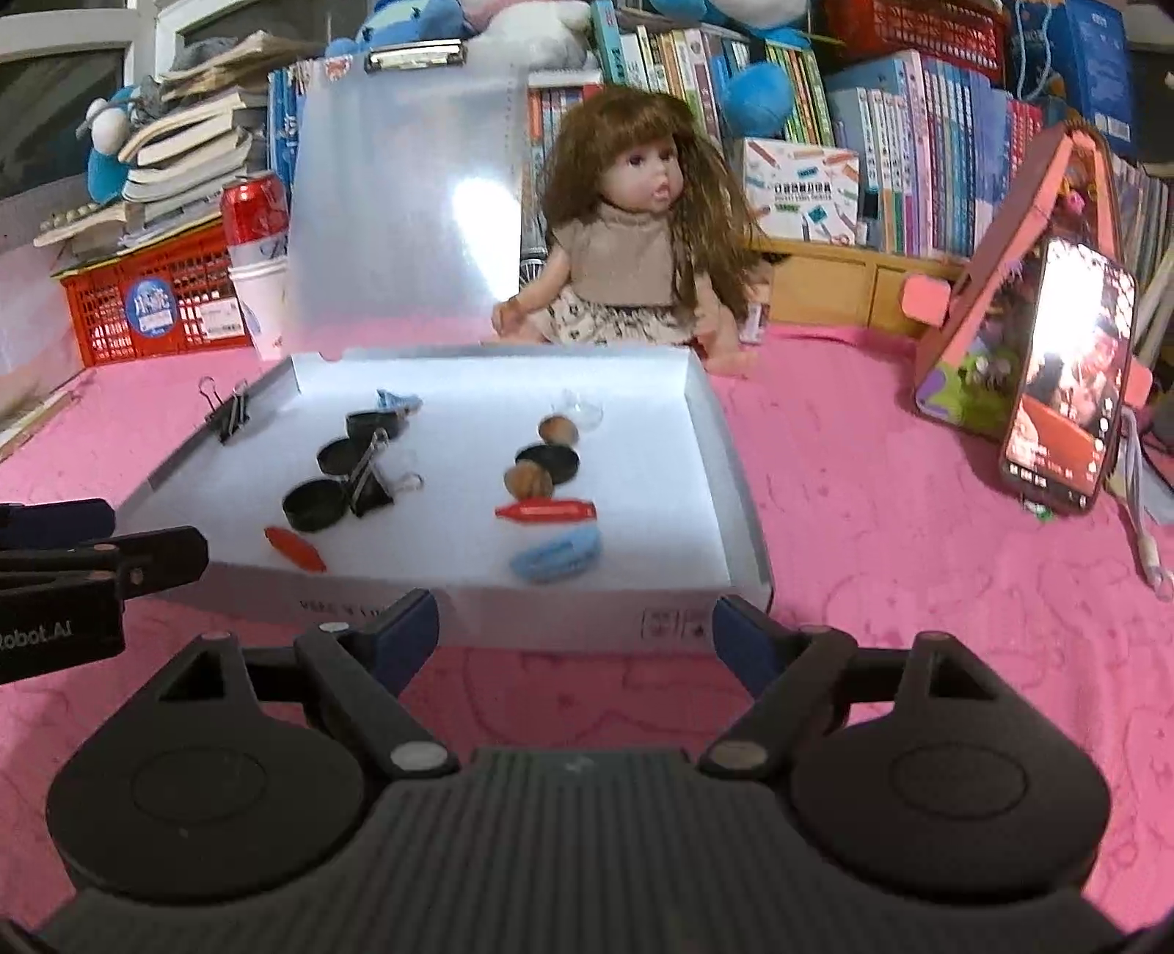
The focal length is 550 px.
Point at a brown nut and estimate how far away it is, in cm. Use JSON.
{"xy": [527, 481], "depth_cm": 25.8}
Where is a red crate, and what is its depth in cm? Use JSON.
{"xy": [189, 266], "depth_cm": 47.0}
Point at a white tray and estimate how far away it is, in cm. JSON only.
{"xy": [662, 475], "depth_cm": 28.3}
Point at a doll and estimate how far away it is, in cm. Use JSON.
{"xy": [646, 213], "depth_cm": 38.8}
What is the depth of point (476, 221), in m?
0.436
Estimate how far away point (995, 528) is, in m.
0.239
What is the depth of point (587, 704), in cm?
17.2
